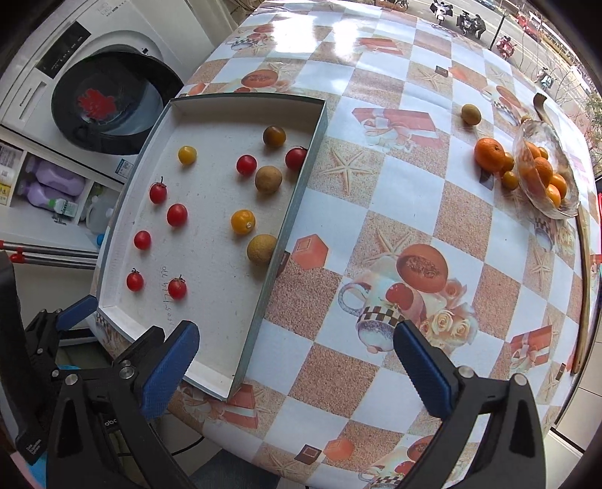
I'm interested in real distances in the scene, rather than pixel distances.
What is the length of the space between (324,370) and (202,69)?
0.457 meters

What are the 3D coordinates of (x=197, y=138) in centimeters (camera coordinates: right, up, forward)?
(-12.0, 14.6, 23.9)

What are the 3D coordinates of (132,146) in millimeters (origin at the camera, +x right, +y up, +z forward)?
(-598, 408, 623)

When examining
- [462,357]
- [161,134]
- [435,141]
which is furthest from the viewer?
[161,134]

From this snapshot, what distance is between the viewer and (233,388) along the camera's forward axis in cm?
17.2

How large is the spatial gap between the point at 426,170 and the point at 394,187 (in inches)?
1.72

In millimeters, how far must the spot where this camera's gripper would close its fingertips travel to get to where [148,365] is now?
84

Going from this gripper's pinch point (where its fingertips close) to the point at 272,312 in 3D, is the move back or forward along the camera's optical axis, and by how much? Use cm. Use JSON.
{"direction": "forward", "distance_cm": 7.6}

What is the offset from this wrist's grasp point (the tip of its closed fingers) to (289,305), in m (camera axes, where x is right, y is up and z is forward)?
(-0.006, -0.007, 0.074)

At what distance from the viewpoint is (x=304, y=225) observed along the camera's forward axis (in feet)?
0.682

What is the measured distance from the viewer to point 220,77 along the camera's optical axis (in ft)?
0.833

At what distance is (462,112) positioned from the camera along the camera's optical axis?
0.179 meters

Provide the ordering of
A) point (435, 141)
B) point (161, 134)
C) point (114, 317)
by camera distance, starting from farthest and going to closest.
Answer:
point (161, 134), point (114, 317), point (435, 141)

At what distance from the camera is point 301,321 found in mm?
199

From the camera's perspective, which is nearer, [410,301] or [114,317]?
[410,301]

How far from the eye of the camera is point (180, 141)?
0.804 ft

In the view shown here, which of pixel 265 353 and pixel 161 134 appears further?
pixel 161 134

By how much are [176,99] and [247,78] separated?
0.329 ft

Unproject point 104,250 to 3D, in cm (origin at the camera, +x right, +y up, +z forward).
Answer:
(-23.1, 0.8, 21.0)

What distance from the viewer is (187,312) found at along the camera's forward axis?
21.5 cm

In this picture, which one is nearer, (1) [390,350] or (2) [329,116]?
(1) [390,350]

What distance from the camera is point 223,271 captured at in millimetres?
212

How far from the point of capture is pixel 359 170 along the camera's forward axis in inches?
8.03

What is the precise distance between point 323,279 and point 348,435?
164mm

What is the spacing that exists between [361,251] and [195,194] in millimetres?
179

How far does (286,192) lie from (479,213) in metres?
0.199

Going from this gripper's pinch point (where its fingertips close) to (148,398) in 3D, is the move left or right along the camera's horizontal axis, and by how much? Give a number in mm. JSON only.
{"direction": "left", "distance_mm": 52}
